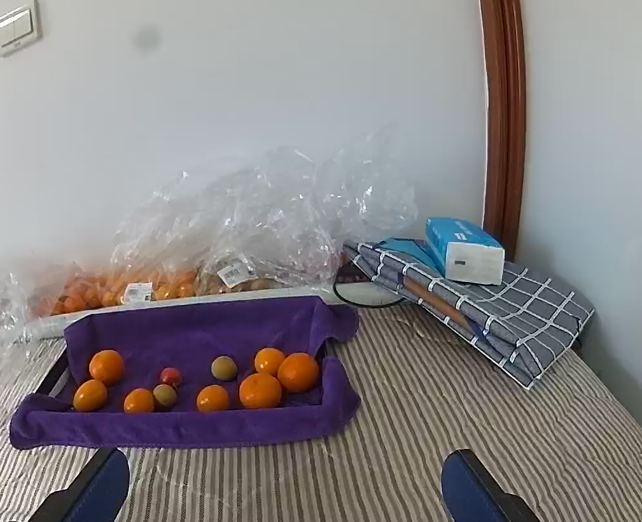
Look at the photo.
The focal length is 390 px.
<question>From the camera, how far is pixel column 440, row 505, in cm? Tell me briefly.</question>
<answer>In this image, the depth of pixel column 440, row 505 is roughly 25.1 cm.</answer>
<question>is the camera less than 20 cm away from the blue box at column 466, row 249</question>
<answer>No</answer>
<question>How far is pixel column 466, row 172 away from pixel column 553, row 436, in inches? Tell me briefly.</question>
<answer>The estimated distance from pixel column 553, row 436 to pixel column 466, row 172 is 20.1 in.</answer>
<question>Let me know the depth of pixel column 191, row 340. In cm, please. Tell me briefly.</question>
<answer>In camera coordinates, pixel column 191, row 340 has a depth of 46.7 cm.</answer>
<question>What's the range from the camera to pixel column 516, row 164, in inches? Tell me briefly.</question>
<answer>Along the camera's viewing axis, pixel column 516, row 164 is 25.2 in out.</answer>
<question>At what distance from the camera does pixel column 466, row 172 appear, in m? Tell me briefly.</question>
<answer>From the viewpoint of this photo, pixel column 466, row 172 is 0.692 m away.</answer>
